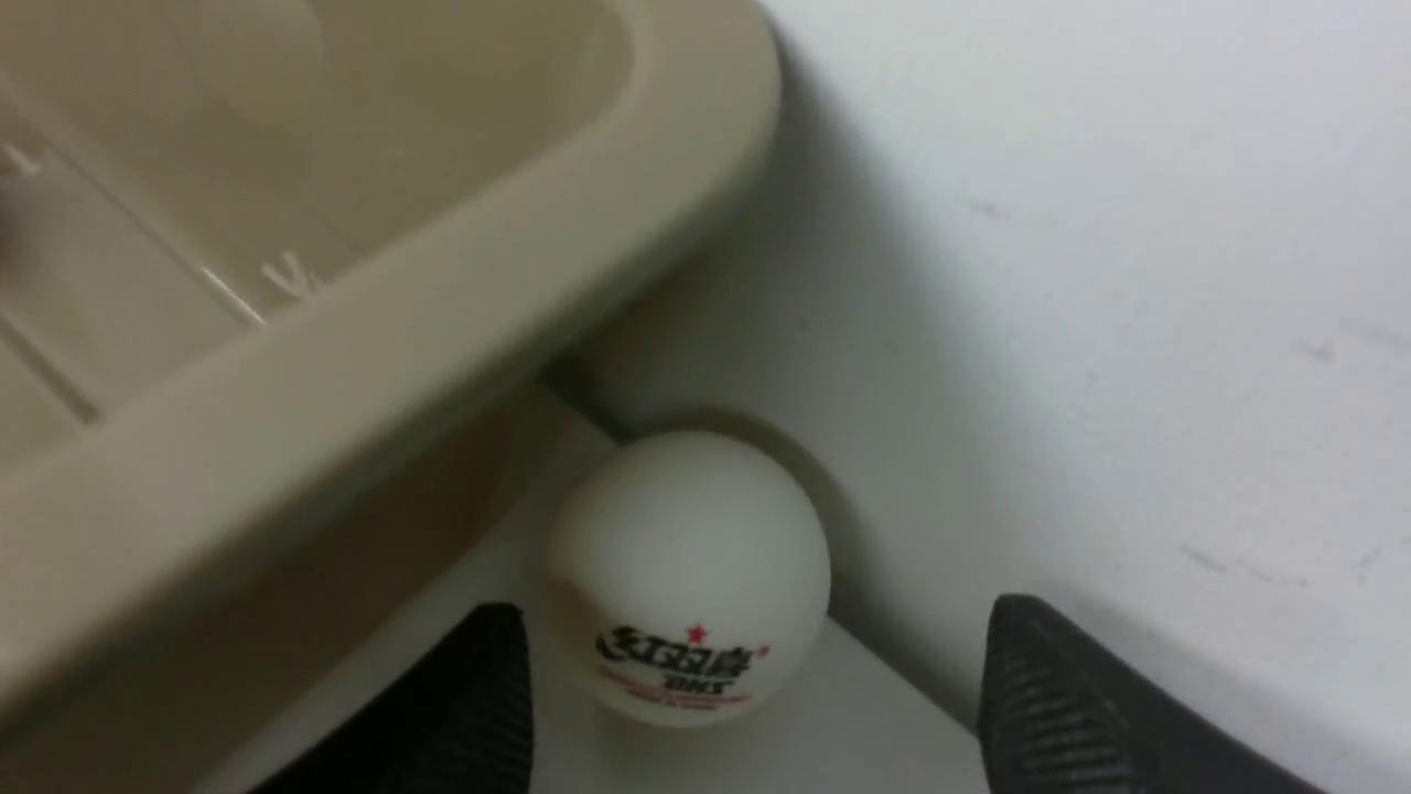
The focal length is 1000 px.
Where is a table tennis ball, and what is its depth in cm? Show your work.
Position in the image: (688, 547)
Edges: (687, 432), (687, 726)
Span in the image = 726 − 432 = 294 px
Real span ≈ 3.7 cm
Depth = focal length × real span ÷ span in the image = 1000 × 3.7 ÷ 294 = 12.6 cm
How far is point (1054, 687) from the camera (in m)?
0.10
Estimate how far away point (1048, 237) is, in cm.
10.4
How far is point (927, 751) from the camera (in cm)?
15.2
